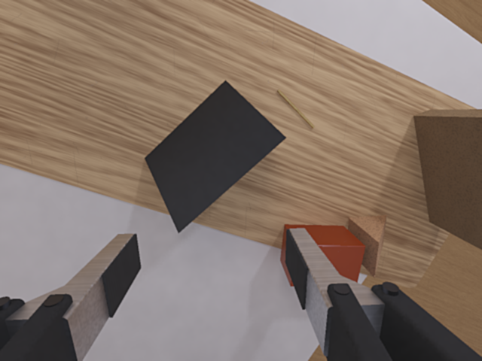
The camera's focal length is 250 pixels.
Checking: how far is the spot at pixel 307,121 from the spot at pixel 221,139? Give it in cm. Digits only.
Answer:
11
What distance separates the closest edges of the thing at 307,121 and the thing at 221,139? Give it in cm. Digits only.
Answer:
3
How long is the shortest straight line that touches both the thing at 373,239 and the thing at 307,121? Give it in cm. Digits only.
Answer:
13
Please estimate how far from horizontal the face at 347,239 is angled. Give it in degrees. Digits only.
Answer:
90
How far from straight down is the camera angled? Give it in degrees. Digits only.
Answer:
16
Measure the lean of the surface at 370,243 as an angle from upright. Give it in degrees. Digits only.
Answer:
0
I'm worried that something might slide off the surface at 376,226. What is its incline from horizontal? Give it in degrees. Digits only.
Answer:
90
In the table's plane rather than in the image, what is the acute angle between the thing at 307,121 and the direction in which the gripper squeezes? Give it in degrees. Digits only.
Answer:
43
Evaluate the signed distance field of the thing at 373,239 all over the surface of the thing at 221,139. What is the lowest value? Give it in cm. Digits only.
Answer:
15
